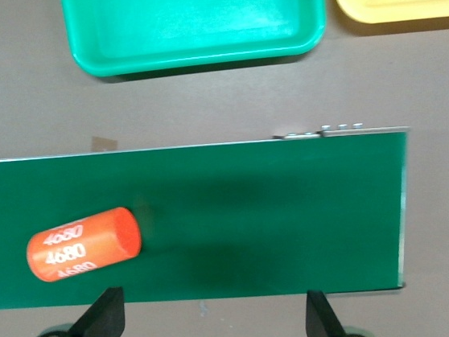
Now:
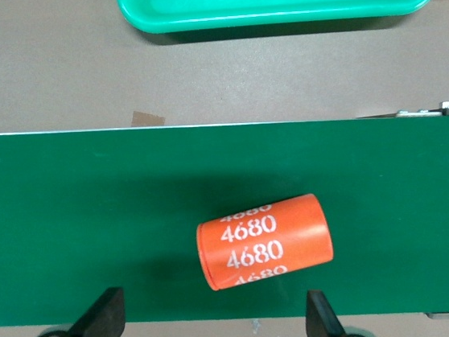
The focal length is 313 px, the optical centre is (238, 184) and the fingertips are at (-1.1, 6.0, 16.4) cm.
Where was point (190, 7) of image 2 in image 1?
[131, 52]
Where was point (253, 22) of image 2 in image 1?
[183, 64]
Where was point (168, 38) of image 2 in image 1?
[116, 77]
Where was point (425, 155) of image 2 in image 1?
[309, 168]
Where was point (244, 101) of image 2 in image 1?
[180, 125]
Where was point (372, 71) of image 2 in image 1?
[282, 97]
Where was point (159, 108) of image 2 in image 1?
[113, 133]
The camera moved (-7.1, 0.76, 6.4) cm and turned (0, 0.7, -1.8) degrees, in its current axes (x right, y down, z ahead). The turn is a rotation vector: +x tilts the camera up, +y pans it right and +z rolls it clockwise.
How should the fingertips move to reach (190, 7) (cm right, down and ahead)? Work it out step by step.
Match in image 1: (131, 52)
Lens distortion: small
Corrected for the turn = (131, 52) rotated by (0, -0.7, 1.8) degrees = (131, 48)
Disparity in x = 131 − 190 = -59 px
Pixels from centre = 131 − 238 = -107 px
Depth = (focal length × move right − pixels from centre × move ahead) / disparity = (313 × (-7.1) − (-107) × 6.4) / (-59) = (-2222.3 − (-684.8)) / (-59) = -1537.5 / (-59) = 26.1 cm
Right of the camera ≈ -4.1 cm
Down from the camera ≈ -15.0 cm
Offset = (right, down, depth) − fingertips = (-4.1, -15.0, 26.1) − (-1.1, 6.0, 16.4) = (-3.0, -21.0, 9.7) cm
Between the fingers? no
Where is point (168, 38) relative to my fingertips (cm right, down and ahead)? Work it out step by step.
Match in image 1: (116, 77)
Lens distortion: small
Corrected for the turn = (116, 77) rotated by (0, -0.7, 1.8) degrees = (115, 73)
Disparity in x = 115 − 168 = -53 px
Pixels from centre = 115 − 238 = -123 px
Depth = (focal length × move right − pixels from centre × move ahead) / disparity = (313 × (-7.1) − (-123) × 6.4) / (-53) = (-2222.3 − (-787.2)) / (-53) = -1435.1 / (-53) = 27.1 cm
Right of the camera ≈ -6.1 cm
Down from the camera ≈ -12.8 cm
Offset = (right, down, depth) − fingertips = (-6.1, -12.8, 27.1) − (-1.1, 6.0, 16.4) = (-5.0, -18.8, 10.7) cm
Between the fingers? no
